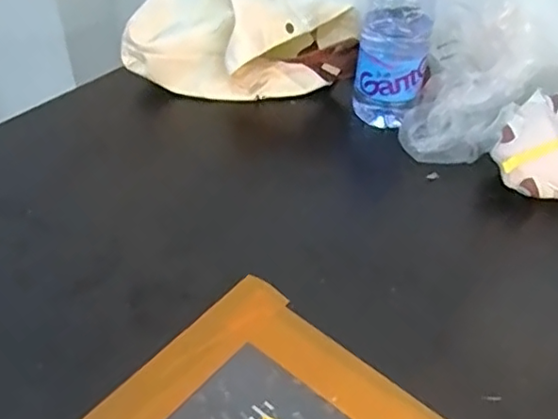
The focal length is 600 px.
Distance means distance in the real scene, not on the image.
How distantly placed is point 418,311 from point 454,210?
15.0 centimetres

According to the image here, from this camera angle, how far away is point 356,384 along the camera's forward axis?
1.380 feet

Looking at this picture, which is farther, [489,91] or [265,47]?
[265,47]

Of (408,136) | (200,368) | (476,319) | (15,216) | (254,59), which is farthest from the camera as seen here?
(254,59)

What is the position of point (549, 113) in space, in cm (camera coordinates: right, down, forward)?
(24.7, -8.8, 55.2)

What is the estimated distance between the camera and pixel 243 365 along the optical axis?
0.430m

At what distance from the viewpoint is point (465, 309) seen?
48.6 cm

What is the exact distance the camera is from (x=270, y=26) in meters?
0.662

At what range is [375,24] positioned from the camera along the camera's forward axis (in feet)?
2.000

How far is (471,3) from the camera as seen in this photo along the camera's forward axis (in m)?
0.604

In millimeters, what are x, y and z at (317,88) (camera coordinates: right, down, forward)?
(44, -141, 695)

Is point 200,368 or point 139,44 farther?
point 139,44

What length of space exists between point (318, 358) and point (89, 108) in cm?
38.0

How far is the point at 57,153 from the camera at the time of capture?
1.988 ft

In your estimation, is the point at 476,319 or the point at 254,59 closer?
the point at 476,319

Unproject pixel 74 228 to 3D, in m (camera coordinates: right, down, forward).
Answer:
(-0.184, 0.017, 0.543)

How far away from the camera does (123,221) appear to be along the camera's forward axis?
1.785 ft

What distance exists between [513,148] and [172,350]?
34.7 centimetres

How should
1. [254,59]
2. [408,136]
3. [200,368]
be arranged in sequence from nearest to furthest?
1. [200,368]
2. [408,136]
3. [254,59]

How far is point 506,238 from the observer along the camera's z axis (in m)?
0.558

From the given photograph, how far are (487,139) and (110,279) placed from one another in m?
0.365

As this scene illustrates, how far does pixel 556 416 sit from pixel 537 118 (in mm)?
268

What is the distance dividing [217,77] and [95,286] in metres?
0.297
